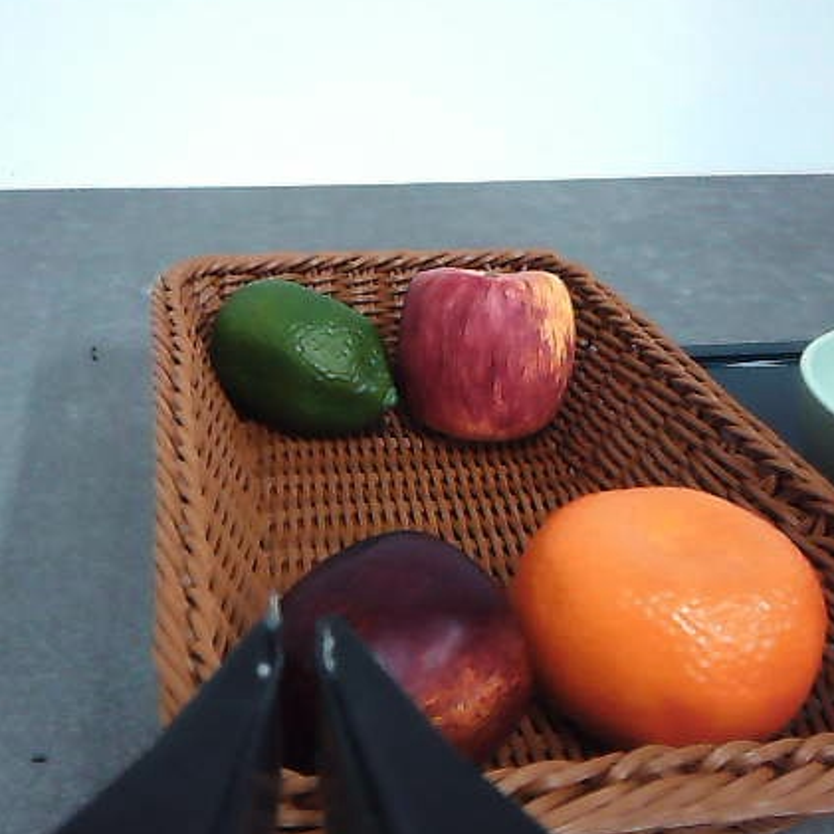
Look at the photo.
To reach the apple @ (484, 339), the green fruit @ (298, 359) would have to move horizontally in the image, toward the right.
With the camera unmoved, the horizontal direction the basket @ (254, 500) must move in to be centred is right.
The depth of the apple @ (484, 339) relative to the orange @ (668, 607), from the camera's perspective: farther.
